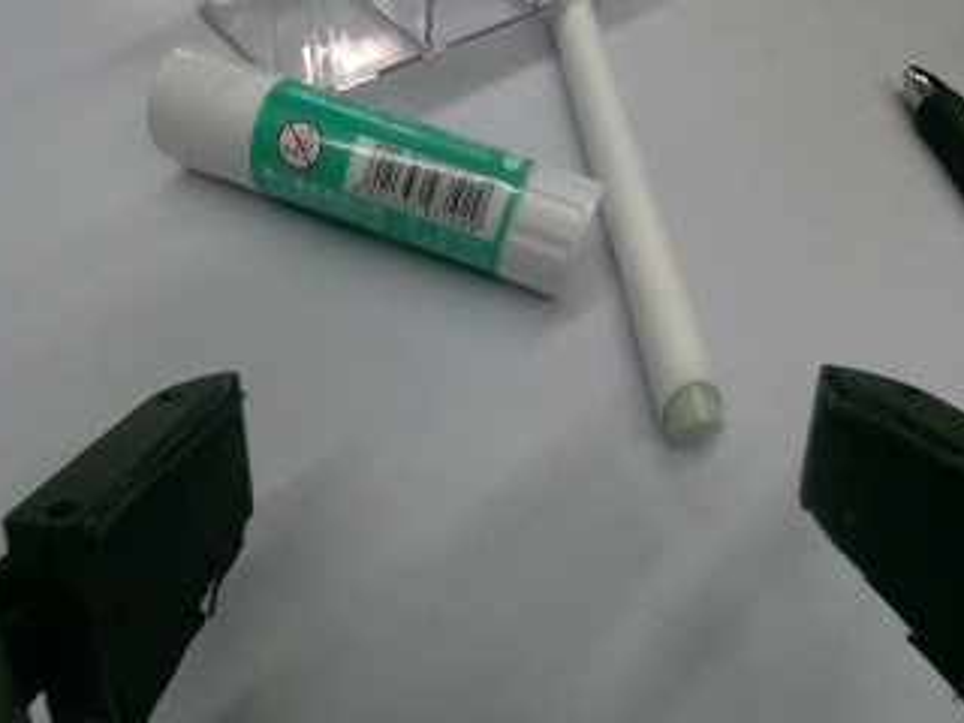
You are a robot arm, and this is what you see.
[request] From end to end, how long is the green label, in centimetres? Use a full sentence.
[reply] The overall length of the green label works out to 5.6 centimeters.
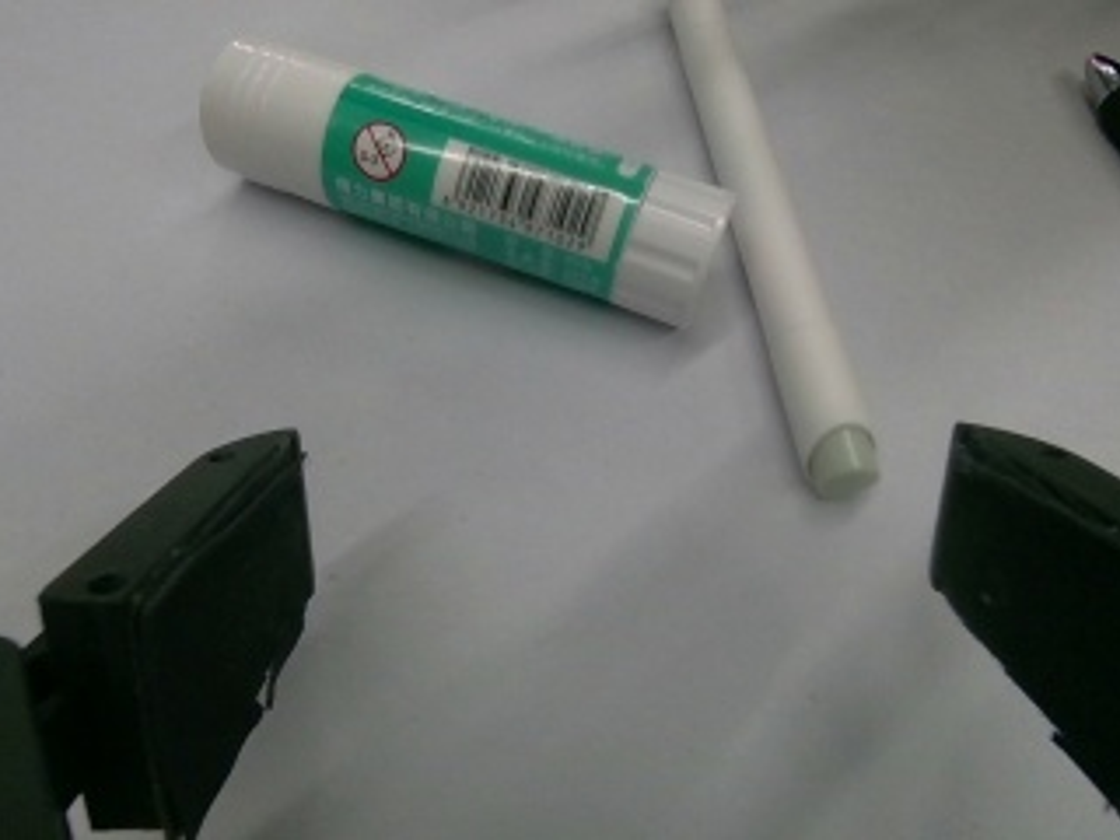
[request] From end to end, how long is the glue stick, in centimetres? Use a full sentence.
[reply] The overall length of the glue stick works out to 9.5 centimeters.
